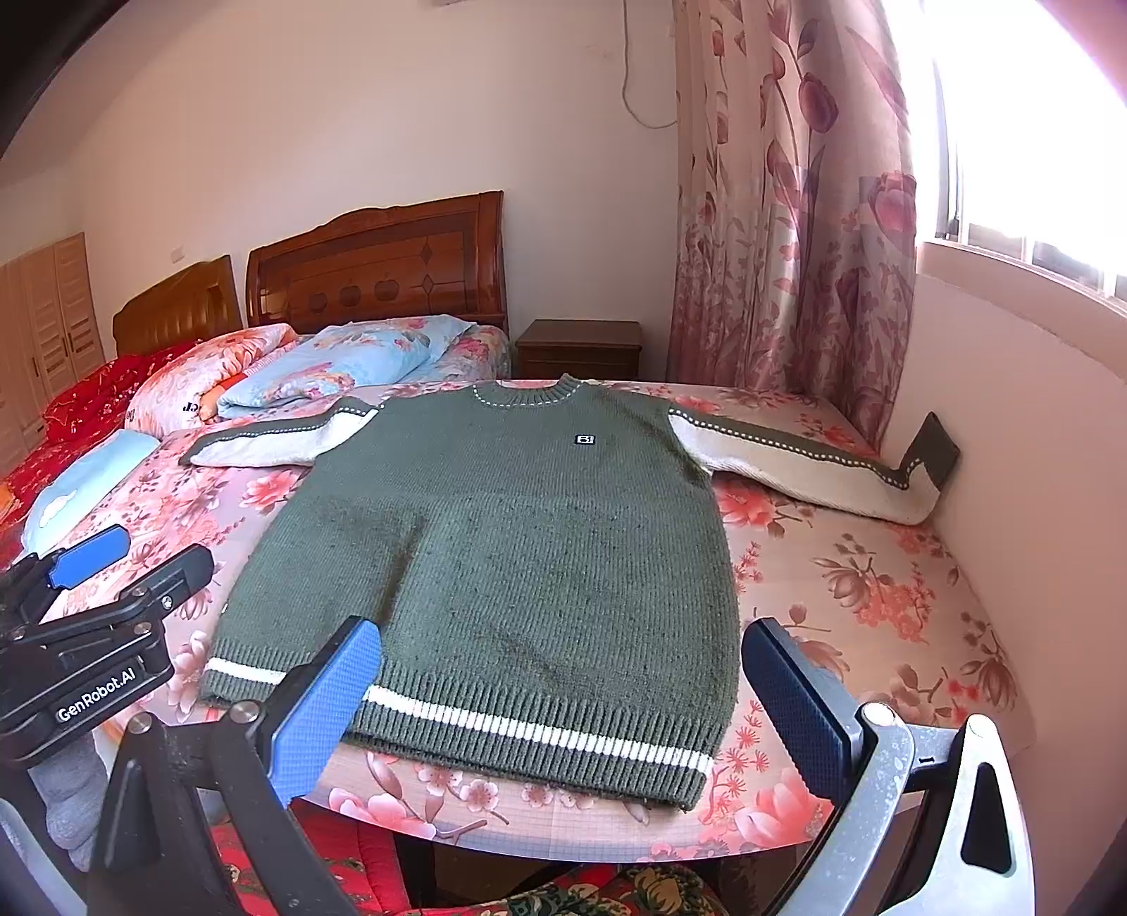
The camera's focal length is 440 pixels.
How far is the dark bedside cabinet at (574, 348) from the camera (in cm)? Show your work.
True span ~ 48.2 cm
Endpoints: (515, 348), (642, 349)
Span in the image = sqrt((642 - 515)**2 + (349 - 348)**2) = 127 px
Depth = focal length * true span / span in the image = 440 * 48.2 / 127 = 167.0 cm
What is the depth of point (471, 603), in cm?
29.6
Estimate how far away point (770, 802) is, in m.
0.175
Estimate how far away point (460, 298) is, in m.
1.733
